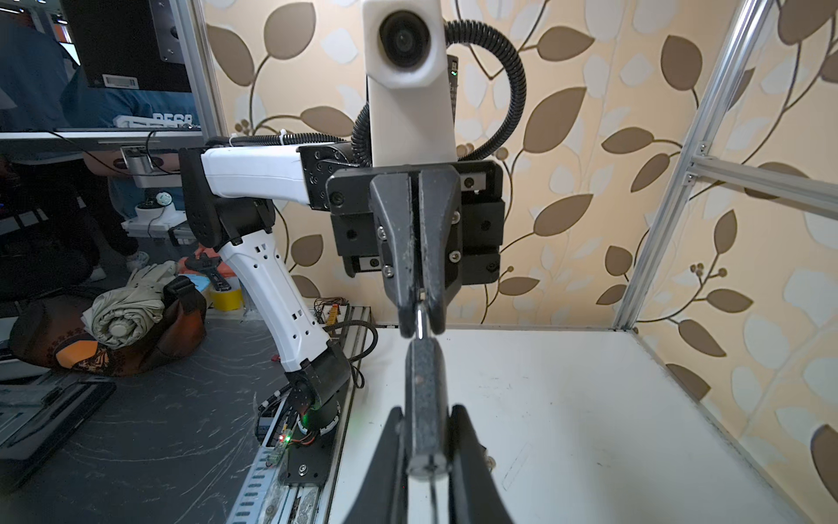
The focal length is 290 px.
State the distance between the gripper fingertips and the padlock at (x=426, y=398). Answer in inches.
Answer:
about 0.9 inches
